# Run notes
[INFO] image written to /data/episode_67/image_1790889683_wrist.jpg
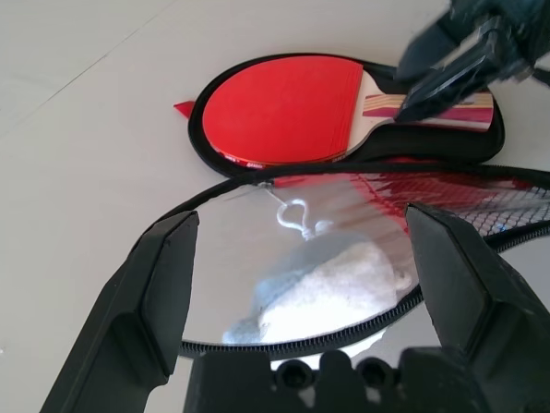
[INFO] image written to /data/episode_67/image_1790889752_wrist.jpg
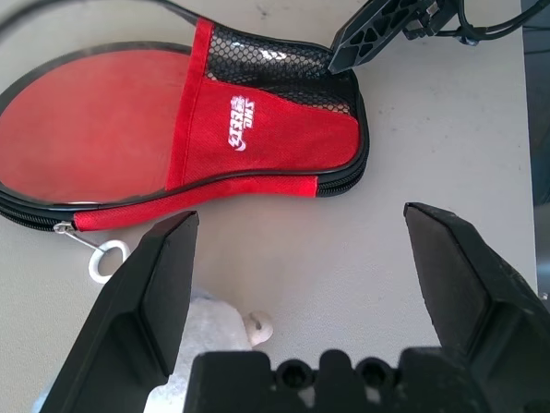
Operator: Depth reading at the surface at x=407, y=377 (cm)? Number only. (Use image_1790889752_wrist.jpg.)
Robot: 5.8
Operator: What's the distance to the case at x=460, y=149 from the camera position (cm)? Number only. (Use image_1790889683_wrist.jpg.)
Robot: 28.8
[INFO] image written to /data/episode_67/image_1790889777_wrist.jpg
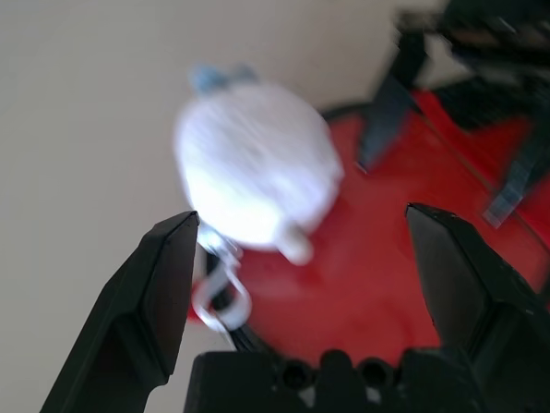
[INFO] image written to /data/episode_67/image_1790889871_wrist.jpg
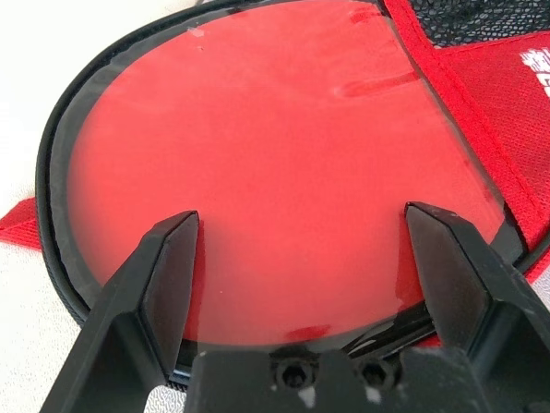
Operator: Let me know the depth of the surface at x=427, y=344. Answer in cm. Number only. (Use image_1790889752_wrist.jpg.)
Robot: 19.4
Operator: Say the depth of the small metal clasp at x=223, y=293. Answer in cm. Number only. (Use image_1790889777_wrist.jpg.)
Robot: 20.3
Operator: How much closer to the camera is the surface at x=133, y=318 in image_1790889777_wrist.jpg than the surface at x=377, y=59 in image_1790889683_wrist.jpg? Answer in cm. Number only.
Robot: 31.6
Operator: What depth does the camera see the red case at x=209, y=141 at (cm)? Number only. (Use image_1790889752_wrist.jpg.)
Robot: 24.7
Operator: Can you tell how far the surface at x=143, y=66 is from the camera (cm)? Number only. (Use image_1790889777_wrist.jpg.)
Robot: 36.9
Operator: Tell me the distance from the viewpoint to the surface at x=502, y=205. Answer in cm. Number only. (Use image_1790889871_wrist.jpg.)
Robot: 12.3
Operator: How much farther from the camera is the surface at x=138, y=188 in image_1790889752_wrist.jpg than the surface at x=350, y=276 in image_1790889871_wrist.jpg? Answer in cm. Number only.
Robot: 12.5
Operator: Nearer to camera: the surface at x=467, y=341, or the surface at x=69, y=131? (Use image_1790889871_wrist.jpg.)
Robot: surface at x=467, y=341
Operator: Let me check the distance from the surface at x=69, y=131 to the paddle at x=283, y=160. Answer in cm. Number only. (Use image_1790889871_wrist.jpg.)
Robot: 9.7
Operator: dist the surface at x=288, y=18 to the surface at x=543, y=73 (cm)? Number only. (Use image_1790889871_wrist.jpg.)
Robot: 11.4
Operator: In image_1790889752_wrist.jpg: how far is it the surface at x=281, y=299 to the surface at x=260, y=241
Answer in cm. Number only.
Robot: 3.9
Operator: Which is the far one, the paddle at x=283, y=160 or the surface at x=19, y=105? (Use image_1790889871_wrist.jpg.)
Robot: surface at x=19, y=105
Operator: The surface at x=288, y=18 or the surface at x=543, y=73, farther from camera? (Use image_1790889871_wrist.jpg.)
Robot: surface at x=288, y=18
